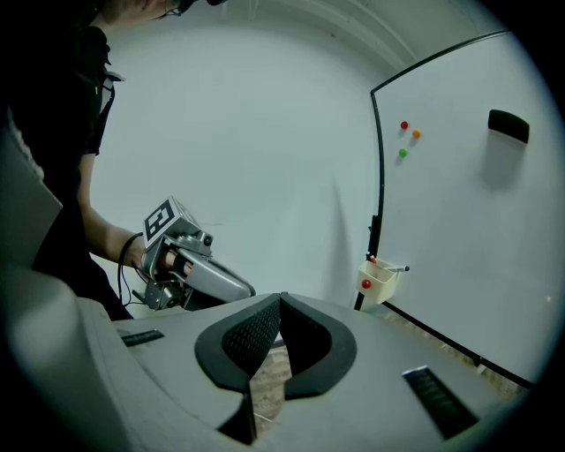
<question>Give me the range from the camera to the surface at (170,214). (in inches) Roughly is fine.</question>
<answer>~6 in</answer>
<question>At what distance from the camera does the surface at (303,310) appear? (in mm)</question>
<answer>~73 mm</answer>
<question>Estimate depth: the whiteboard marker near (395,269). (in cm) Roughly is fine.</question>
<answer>~36 cm</answer>
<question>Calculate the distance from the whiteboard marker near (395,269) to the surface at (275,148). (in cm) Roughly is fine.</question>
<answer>~80 cm</answer>
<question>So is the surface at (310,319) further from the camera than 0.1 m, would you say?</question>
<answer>No</answer>
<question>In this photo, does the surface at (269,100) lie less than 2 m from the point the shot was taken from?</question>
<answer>Yes</answer>
